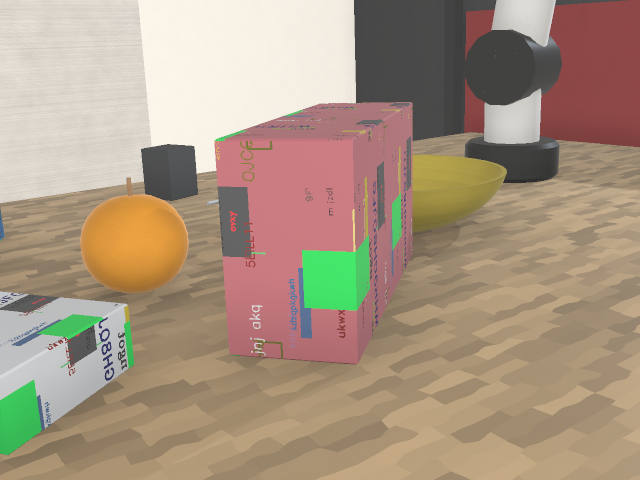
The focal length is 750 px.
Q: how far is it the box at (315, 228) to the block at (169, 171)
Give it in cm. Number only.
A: 38.9
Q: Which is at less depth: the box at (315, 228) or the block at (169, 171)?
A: box
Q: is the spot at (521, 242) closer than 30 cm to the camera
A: No
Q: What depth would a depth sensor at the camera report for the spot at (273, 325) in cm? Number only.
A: 32.6
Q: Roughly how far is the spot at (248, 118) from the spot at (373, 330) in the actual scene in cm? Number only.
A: 373.7
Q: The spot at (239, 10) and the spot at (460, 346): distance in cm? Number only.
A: 375.7
